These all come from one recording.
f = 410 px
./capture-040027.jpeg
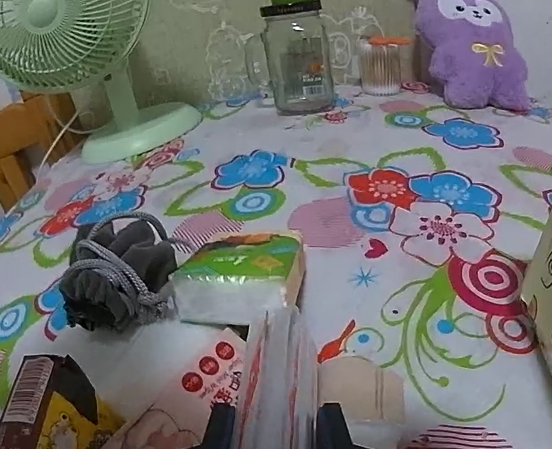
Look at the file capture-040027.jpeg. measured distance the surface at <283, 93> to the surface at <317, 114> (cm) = 4.8
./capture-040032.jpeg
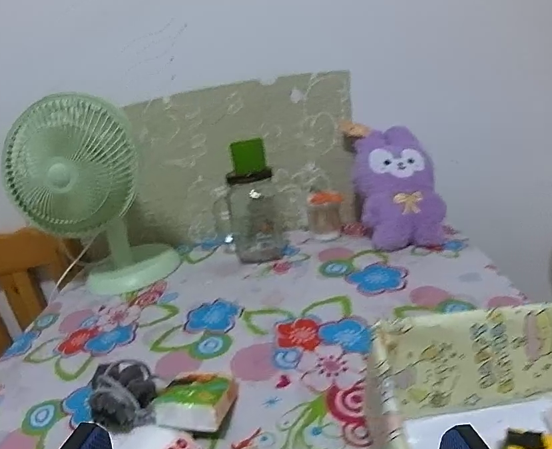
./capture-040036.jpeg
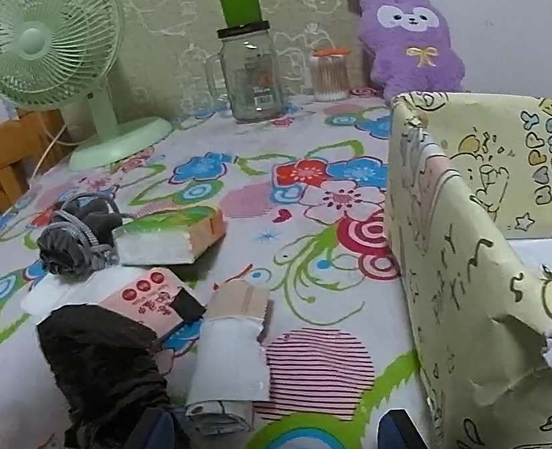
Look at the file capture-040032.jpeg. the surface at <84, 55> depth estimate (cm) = 67.2
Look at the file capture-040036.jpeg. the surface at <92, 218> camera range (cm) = 25.3
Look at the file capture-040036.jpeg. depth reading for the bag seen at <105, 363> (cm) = 15.3
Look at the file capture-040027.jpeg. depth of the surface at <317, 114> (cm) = 49.0
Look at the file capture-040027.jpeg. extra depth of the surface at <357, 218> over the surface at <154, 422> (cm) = 13.2
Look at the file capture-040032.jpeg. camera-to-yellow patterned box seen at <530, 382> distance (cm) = 25.4
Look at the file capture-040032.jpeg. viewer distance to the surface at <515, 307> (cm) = 24.8
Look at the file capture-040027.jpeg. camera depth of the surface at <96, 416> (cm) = 14.0
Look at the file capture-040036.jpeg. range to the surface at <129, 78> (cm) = 67.3
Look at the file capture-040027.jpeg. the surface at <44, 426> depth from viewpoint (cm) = 11.1
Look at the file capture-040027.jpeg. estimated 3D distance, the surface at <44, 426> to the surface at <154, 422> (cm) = 4.6
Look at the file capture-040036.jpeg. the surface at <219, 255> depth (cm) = 28.0
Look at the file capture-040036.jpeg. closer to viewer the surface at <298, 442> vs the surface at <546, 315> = surface at <546, 315>
